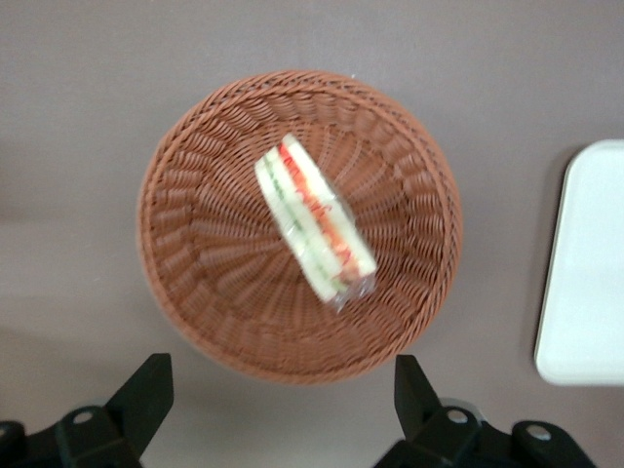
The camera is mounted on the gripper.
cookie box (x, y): cookie box not found
pixel of the sandwich: column 314, row 219
closer one (the surface at column 58, row 408, the surface at column 327, row 198): the surface at column 327, row 198
distance the surface at column 418, row 195 to the surface at column 265, row 23: 212 mm
pixel of the basket: column 205, row 263
